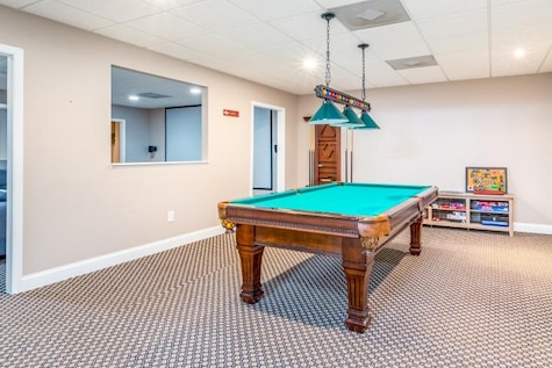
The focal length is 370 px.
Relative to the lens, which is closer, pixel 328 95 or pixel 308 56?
pixel 328 95

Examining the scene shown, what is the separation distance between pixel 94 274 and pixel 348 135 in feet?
15.3

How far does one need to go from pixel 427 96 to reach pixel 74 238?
5365 mm

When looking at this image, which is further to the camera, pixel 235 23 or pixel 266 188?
pixel 266 188

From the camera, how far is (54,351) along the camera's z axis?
92.3 inches

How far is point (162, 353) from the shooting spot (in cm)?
228

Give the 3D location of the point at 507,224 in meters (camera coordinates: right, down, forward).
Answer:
(3.37, 0.59, 5.17)

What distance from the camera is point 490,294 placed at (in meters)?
3.04

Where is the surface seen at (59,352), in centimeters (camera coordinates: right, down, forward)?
(-127, 99, 233)

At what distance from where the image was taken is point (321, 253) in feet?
8.75

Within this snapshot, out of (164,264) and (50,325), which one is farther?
(164,264)

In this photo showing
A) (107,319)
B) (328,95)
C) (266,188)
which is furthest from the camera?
(266,188)

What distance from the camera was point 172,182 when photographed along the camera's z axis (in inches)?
185

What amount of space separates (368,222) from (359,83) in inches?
165

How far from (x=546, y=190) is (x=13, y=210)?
6.44 m

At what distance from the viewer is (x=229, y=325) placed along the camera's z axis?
262 centimetres

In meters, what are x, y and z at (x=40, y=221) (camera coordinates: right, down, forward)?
(-2.09, 0.32, 3.44)

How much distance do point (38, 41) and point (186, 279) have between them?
98.6 inches

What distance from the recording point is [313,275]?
3.65 metres

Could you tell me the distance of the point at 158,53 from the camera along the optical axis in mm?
4378

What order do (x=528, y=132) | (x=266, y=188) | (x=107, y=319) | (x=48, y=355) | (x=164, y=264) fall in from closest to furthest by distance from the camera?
(x=48, y=355), (x=107, y=319), (x=164, y=264), (x=528, y=132), (x=266, y=188)

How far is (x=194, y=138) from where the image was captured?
31.8ft

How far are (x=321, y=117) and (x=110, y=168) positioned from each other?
230 cm
